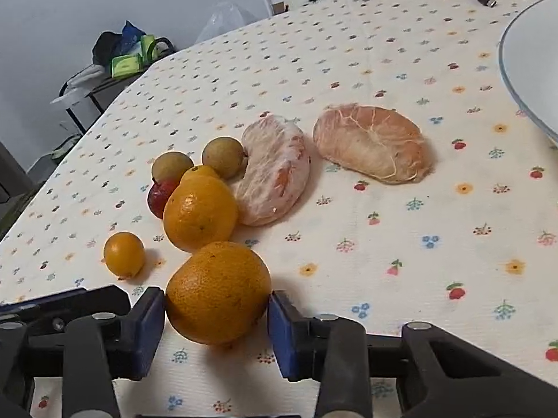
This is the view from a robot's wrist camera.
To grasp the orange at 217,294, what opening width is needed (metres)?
Best guess: 0.041 m.
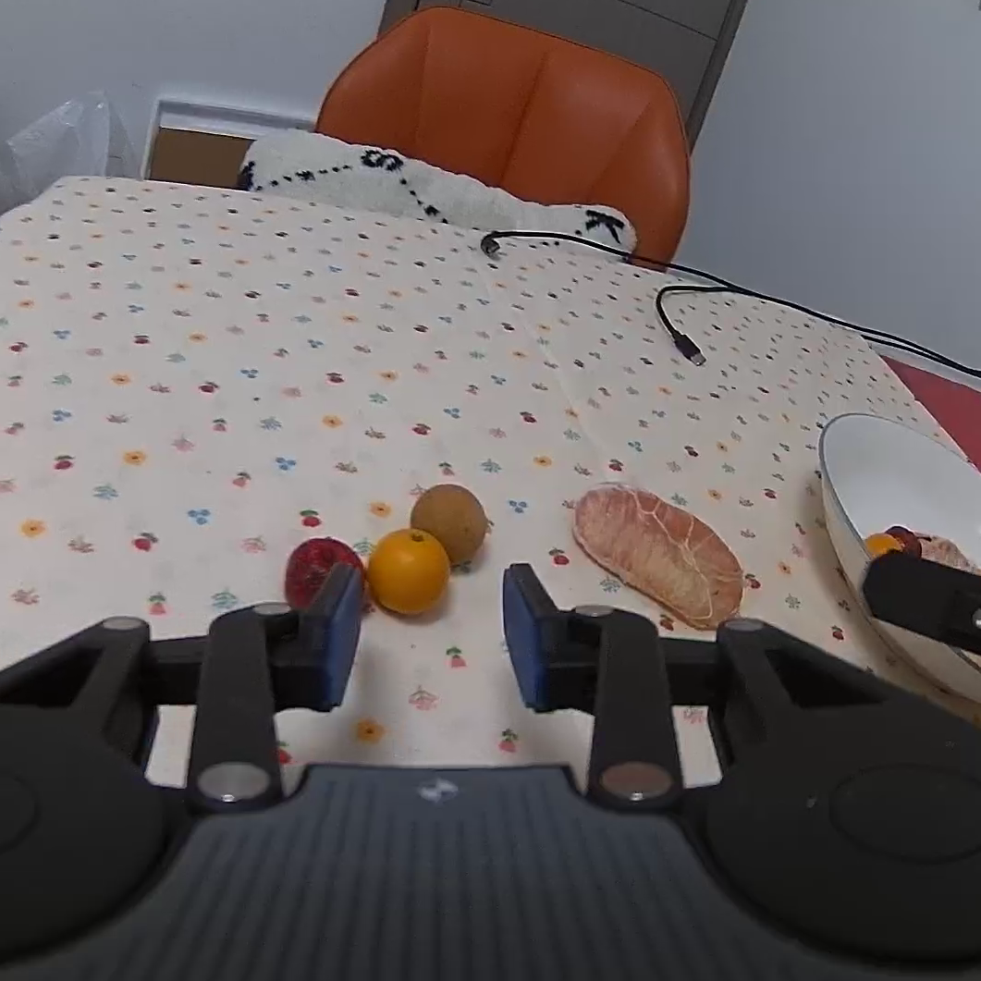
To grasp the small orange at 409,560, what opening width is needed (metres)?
Best guess: 0.024 m.
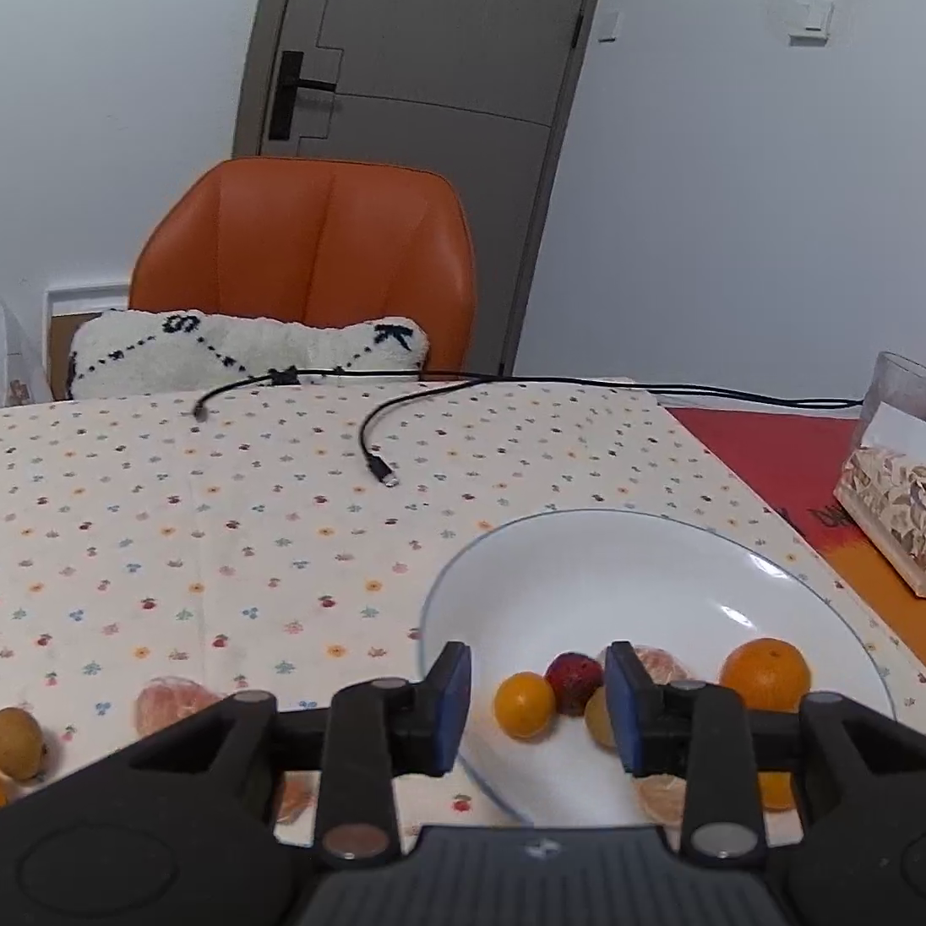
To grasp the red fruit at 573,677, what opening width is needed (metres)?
Best guess: 0.020 m.
